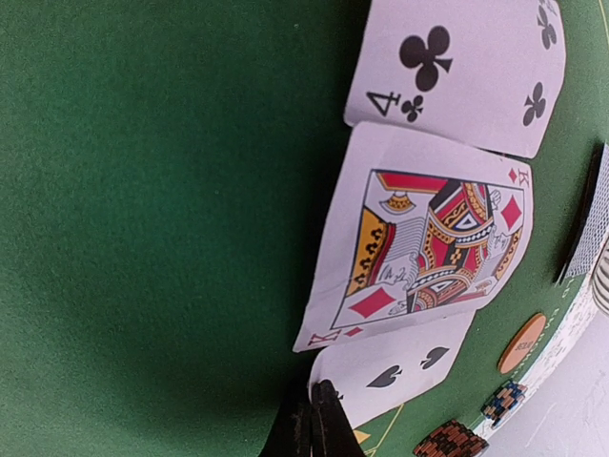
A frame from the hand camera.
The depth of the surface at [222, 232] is 6.2 cm.
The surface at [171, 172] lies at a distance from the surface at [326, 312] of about 4.9 cm.
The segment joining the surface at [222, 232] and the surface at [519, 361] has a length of 23.6 cm.
